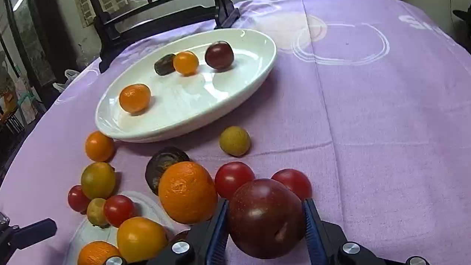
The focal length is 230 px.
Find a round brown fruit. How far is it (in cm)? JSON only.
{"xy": [266, 219], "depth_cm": 9.8}
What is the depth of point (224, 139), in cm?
19.2
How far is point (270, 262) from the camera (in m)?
0.134
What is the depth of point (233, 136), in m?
0.189
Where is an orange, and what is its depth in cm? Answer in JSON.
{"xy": [188, 194], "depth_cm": 13.7}
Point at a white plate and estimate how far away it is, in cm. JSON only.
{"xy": [183, 104], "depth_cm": 25.8}
